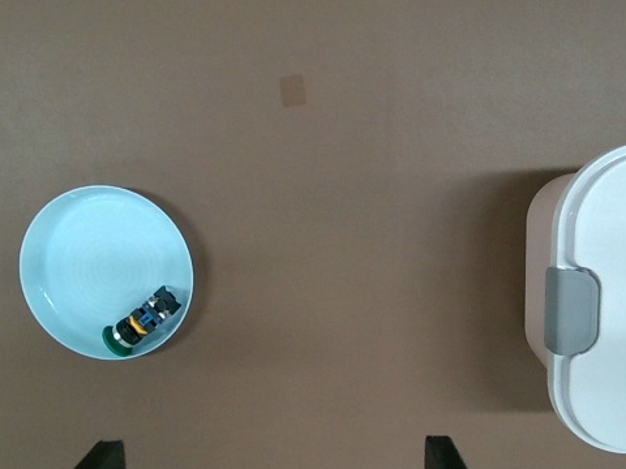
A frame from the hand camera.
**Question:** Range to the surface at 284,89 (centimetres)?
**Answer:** 50.3 cm

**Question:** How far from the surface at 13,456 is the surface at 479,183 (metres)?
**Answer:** 0.607 m

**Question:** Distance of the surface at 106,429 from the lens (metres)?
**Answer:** 0.564 m

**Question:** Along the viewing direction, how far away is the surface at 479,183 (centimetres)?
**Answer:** 50.3 cm

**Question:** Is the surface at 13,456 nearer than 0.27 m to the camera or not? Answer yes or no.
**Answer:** No

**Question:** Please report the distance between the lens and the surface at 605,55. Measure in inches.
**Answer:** 18.9 in

